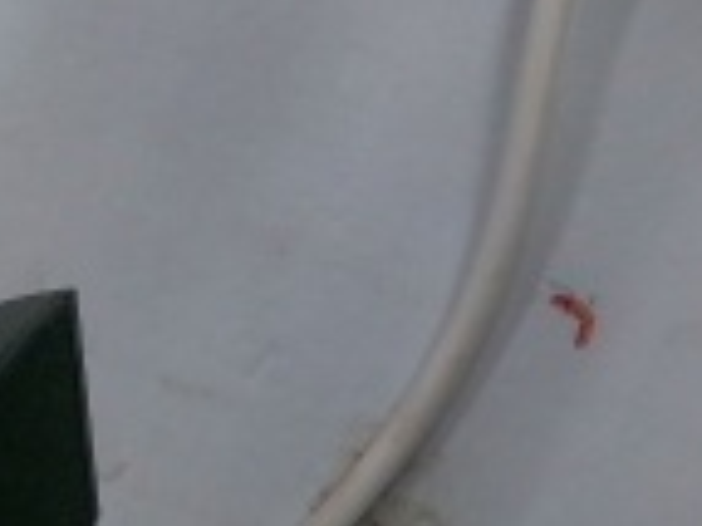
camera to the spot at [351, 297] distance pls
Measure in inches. 8.2 in, roughly.
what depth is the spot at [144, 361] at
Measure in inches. 8.4 in, roughly.
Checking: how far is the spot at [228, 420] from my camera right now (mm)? Roughly 211 mm.
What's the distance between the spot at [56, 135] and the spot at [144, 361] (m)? 0.048 m or so.
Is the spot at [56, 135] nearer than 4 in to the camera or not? No
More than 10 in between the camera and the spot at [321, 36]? No
